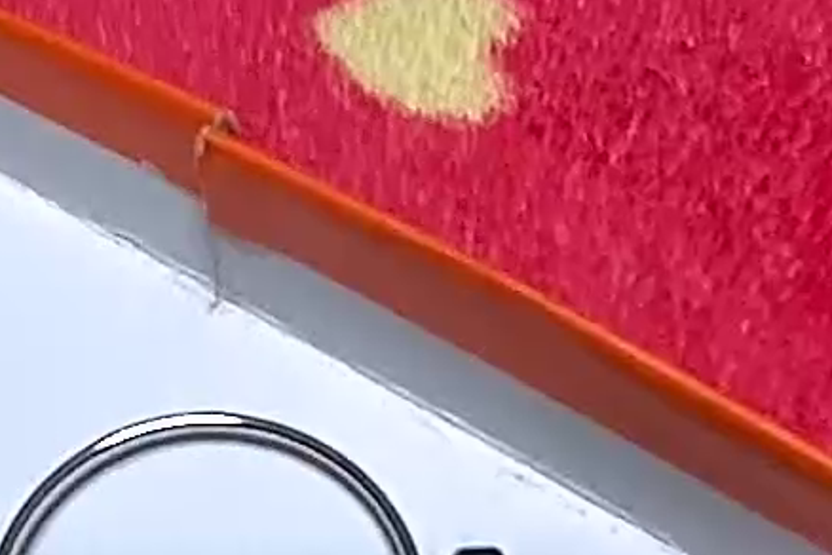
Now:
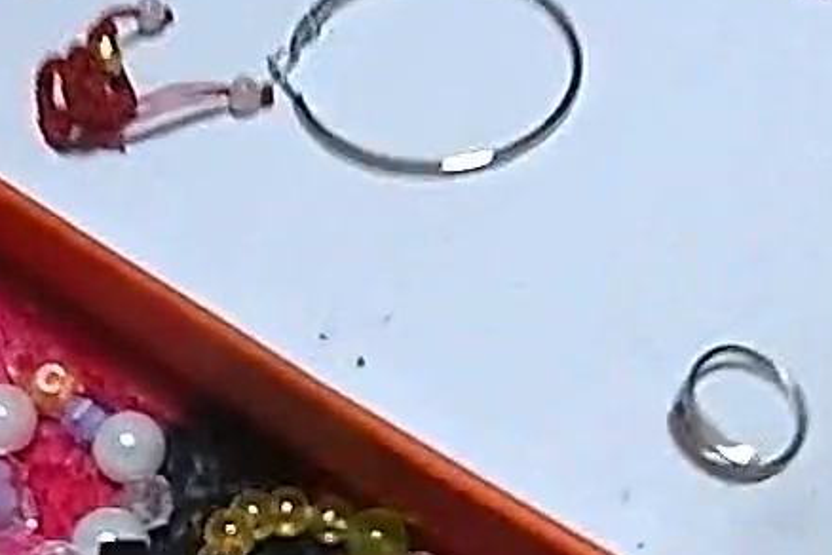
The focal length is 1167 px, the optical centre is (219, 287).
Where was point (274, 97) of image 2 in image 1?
out of view
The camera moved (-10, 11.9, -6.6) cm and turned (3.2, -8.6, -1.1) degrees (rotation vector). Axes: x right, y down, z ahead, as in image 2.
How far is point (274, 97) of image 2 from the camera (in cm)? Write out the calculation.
Same point in image 1: out of view, so can't triangulate
Estimated depth ≈ 19.5 cm
